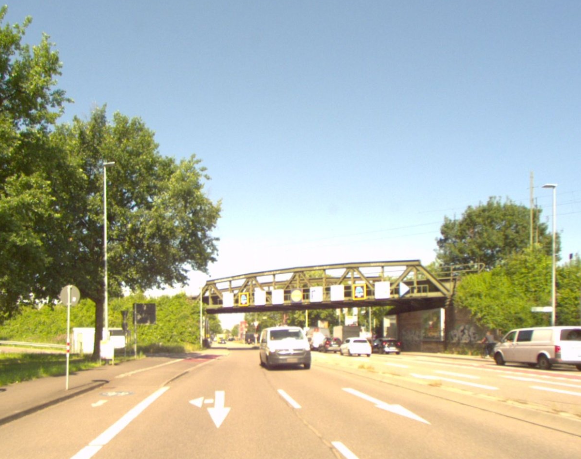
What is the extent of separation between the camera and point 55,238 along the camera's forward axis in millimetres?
22461

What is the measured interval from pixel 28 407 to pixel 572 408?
38.8 ft

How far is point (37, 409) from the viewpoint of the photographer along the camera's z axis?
8477 mm

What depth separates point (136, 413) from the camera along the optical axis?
28.1 feet

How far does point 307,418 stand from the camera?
8.17 metres

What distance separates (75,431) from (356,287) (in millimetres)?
38933

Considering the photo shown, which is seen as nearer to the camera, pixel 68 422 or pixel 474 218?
pixel 68 422

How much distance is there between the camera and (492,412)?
8.30 m

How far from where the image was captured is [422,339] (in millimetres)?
44124

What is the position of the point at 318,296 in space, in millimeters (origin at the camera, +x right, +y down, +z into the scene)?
(2647, 6832, 45836)

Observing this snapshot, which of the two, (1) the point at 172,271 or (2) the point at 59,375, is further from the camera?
(1) the point at 172,271

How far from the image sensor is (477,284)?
126 ft

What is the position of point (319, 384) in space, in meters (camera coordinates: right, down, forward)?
(0.91, 4.89, 13.74)

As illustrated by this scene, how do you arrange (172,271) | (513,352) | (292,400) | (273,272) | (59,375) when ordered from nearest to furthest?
(292,400) < (59,375) < (513,352) < (172,271) < (273,272)

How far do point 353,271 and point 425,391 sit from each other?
113ft

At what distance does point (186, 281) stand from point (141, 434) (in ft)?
74.6

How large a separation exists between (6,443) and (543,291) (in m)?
36.3

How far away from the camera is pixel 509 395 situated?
11600mm

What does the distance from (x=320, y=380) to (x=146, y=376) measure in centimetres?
681

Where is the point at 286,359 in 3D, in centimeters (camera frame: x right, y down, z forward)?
(-22, 572, 1934)

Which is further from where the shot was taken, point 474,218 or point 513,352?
point 474,218

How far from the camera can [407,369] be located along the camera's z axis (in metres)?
20.4

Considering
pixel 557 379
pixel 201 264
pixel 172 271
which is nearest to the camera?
pixel 557 379
